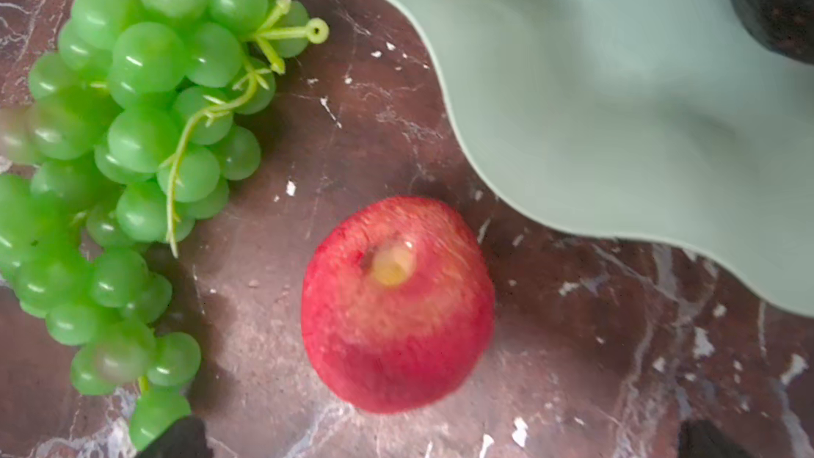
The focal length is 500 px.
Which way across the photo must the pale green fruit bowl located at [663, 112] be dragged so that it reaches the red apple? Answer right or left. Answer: left
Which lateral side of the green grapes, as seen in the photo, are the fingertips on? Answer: right
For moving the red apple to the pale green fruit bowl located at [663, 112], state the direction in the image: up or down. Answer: up
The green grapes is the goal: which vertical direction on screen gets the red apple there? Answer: up
